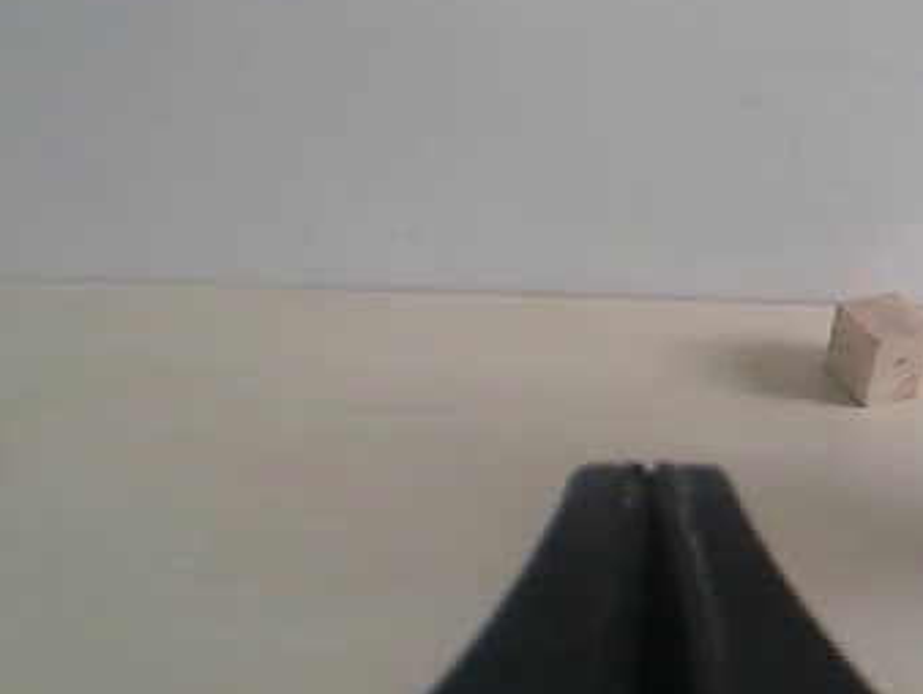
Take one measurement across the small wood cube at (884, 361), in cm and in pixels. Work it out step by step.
Physical size ≈ 5.1 cm
Edges: (873, 299), (891, 399)
Size in pixels = √((891 - 873)² + (399 - 299)²) = 102 px
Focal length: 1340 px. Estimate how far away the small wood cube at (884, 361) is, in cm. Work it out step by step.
Depth = focal length × physical size / size in pixels = 1340 × 5.1 / 102 = 67.0 cm
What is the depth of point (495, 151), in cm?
70.0
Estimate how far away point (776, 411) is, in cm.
67.4
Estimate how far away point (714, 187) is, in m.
0.723
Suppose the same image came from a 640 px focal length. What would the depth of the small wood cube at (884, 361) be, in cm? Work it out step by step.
Depth = focal length × physical size / size in pixels = 640 × 5.1 / 102 = 32.0 cm
